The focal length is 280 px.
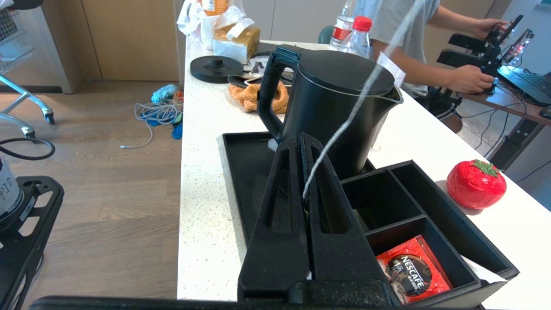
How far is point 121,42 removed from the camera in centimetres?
207.4

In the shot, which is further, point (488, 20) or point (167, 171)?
point (167, 171)

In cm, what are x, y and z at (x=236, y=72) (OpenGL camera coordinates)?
(-10.4, 21.4, -71.9)

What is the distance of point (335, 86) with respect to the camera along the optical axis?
0.305 metres

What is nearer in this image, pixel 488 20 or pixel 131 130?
pixel 488 20

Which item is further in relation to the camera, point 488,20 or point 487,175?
point 488,20

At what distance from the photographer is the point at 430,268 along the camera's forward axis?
27.6cm

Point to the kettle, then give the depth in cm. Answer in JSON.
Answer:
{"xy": [335, 103], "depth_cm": 31.4}

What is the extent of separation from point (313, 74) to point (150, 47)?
7.233ft

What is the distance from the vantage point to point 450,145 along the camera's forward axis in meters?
0.584

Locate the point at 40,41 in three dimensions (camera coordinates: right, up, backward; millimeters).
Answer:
(-1544, 734, -1799)

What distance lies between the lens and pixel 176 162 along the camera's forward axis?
1.591 m

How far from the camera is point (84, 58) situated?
2.100 meters

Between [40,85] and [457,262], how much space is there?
2.611 m

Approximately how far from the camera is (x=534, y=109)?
3.051ft

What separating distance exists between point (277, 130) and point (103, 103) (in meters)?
2.079

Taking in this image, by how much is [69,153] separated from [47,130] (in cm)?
33.3

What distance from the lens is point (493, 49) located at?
112.7 centimetres
